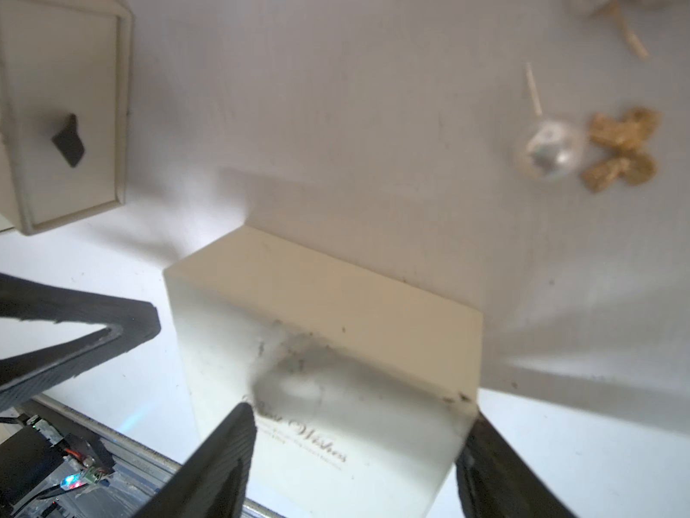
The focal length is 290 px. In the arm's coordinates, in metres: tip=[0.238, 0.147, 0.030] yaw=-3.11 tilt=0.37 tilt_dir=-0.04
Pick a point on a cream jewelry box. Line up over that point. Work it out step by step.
Cream jewelry box: pixel (330, 323)
Where the gripper would land: (344, 422)
Error right in the image ≈ -0.004 m
Error up in the image ≈ 0.038 m
Image right, in the arm's axes = (cos(yaw), sin(yaw)) = (cos(-3.11), sin(-3.11)) = (-1.000, -0.032)
Image up, in the arm's axes = (-sin(yaw), cos(yaw)) = (0.032, -1.000)
Move = error right * image right + error up * image up = -0.004 * (-1.000, -0.032) + 0.038 * (0.032, -1.000) = (0.005, -0.038) m
Goal = tip + move = (0.238, 0.147) + (0.005, -0.038) = (0.243, 0.109) m
Distance to move = sqrt(0.005^2 + (-0.038)^2) = 0.038 m
Already lined up (within 0.02 m)? 0.038 >= 0.02, so no
